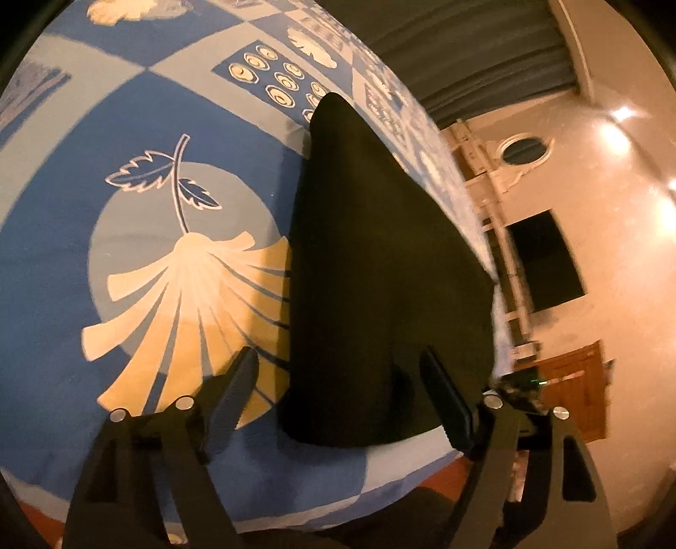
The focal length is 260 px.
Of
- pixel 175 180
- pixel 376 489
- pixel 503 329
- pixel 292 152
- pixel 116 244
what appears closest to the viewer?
pixel 116 244

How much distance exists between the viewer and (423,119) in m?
1.039

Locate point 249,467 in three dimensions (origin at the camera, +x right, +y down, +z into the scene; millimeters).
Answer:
(-40, 84, 91)

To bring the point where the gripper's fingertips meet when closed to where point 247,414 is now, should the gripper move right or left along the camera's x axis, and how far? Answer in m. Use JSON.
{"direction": "left", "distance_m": 0.041}

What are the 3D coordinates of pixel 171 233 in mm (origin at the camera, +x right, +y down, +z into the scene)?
(-77, -23, 101)

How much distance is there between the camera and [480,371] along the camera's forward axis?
233mm

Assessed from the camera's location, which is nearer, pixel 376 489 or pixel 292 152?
pixel 376 489

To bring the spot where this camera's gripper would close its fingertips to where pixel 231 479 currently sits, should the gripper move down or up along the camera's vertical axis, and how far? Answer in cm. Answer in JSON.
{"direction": "down", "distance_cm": 5.2}

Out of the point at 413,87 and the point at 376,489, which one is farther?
the point at 413,87

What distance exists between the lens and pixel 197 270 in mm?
106

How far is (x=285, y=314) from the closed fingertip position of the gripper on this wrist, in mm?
34

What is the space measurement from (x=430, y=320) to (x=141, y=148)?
20.9cm

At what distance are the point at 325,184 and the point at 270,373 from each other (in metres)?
0.108

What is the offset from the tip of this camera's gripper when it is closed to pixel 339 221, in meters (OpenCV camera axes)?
(0.001, -0.066, 0.000)

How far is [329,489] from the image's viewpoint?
117mm

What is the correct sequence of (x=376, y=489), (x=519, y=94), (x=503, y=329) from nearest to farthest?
(x=376, y=489)
(x=503, y=329)
(x=519, y=94)

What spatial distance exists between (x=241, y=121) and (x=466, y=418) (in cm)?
21.6

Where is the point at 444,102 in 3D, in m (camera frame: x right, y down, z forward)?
(1.257, -2.129, 2.336)

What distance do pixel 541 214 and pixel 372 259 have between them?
239.8cm

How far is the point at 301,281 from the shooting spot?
0.125 metres

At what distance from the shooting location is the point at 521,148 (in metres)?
2.151

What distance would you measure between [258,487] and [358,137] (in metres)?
0.231

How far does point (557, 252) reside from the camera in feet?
4.879

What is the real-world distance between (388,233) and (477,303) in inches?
6.74

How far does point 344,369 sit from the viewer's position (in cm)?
10.4

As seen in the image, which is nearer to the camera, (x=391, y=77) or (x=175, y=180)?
(x=175, y=180)

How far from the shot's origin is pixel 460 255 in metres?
0.247
